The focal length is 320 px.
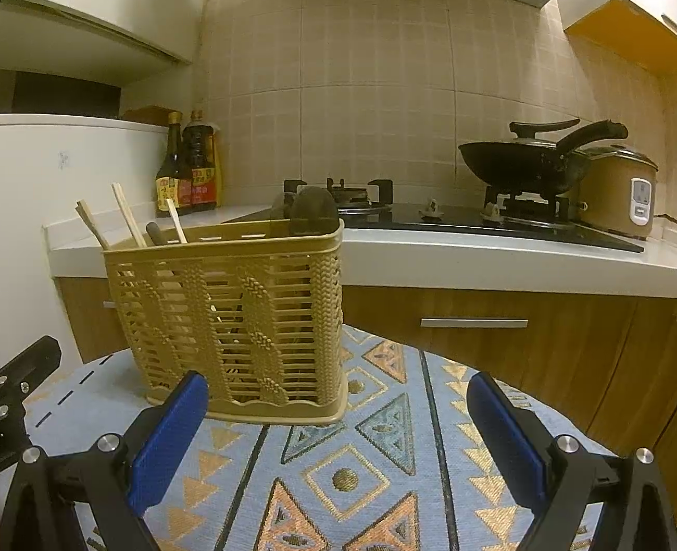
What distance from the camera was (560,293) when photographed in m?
0.34

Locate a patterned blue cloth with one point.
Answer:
(341, 477)

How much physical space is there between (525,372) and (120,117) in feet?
3.87

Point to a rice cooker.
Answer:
[620, 193]

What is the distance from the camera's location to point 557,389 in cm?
39.3

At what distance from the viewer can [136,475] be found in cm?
5.5

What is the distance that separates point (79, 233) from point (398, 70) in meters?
0.91

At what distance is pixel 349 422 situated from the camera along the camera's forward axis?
0.23 m

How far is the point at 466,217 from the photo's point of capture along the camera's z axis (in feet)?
1.76

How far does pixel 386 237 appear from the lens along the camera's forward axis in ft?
1.19

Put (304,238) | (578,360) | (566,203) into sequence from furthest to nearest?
1. (566,203)
2. (578,360)
3. (304,238)

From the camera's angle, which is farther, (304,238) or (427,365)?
(427,365)

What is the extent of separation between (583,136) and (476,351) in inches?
14.80

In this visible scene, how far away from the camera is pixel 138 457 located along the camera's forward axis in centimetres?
5.9

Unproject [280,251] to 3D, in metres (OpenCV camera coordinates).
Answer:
(-0.034, -0.014, 0.188)

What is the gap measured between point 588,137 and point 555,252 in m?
0.22

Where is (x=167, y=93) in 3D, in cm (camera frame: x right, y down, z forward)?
(-57.1, -61.9, 84.1)

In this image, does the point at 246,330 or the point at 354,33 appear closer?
the point at 246,330

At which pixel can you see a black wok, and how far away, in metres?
(524, 164), 0.510 metres

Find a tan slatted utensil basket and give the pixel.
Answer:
[237,326]

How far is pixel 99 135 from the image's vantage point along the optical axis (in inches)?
19.93
